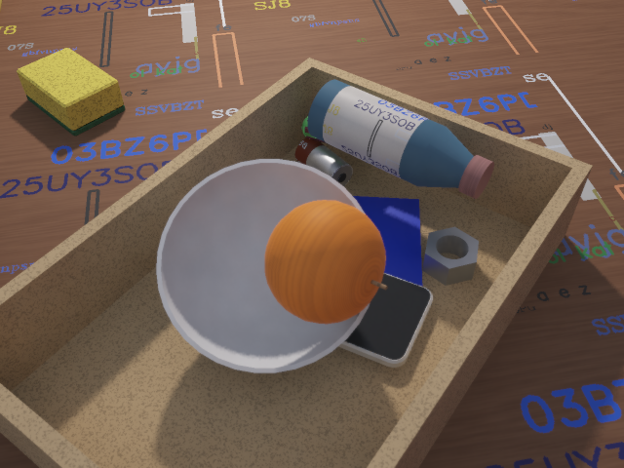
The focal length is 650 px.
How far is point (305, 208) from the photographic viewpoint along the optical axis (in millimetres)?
382

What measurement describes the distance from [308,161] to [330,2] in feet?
1.09

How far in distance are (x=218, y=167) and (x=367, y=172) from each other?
0.14 m

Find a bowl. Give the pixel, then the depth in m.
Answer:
(231, 270), 0.466 m

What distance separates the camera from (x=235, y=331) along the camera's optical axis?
1.464ft

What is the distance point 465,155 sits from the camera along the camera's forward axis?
475 millimetres

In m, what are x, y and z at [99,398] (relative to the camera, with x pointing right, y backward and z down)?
(-0.142, -0.432, 0.110)

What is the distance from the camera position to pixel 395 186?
57.1cm

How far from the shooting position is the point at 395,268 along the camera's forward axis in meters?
0.50

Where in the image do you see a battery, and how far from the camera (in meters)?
[324, 160], 0.560 meters

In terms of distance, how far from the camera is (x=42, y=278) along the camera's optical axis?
0.42 metres

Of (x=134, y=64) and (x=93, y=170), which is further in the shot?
(x=134, y=64)

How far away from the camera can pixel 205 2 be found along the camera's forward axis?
81.7cm

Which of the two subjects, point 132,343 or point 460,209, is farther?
point 460,209

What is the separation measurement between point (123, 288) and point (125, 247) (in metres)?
0.04

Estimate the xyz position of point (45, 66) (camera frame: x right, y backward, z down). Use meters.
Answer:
(-0.269, -0.652, -0.169)

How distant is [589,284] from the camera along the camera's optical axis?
0.50 meters

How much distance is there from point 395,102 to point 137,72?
317 millimetres

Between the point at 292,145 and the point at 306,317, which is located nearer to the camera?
the point at 306,317
